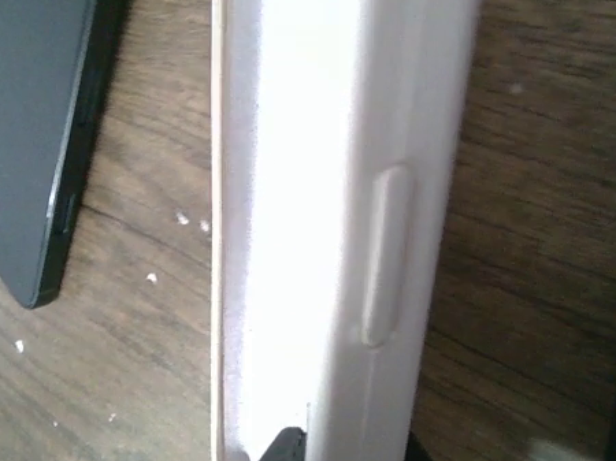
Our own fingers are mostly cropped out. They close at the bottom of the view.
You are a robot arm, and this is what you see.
How far is the white phone case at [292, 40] displaced sideways from the gripper fingers?
Answer:
1.0 cm to the left
Looking through the gripper camera, what's the vertical distance between the gripper's aim line and the white phone case?
(A) 6.8 cm down
(B) 6.8 cm up
Answer:
B
Camera-to-white phone case range?
(A) 5.6 cm
(B) 3.2 cm
(C) 9.6 cm
Answer:
C
